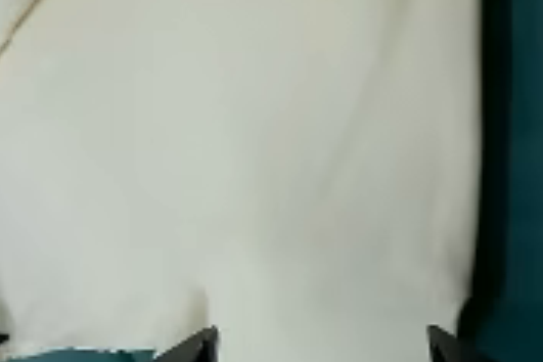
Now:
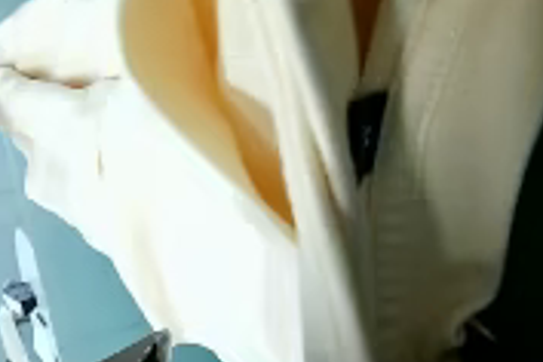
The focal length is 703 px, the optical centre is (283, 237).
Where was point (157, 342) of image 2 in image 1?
on the gripper
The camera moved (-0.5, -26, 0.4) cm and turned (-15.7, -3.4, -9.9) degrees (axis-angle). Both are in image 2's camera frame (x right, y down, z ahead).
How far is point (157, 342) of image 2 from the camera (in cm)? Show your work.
In image 1: it moves with the camera, so can't triangulate
Depth ≈ 16.0 cm
